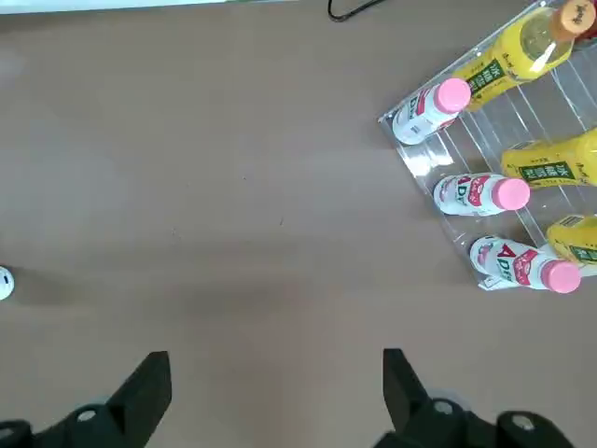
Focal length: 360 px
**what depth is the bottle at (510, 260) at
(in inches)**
Roughly 19.7 in.

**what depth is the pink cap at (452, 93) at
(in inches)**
Roughly 16.4 in.

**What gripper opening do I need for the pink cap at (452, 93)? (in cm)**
Roughly 4.1 cm.

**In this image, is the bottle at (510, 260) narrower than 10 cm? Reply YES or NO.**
YES.

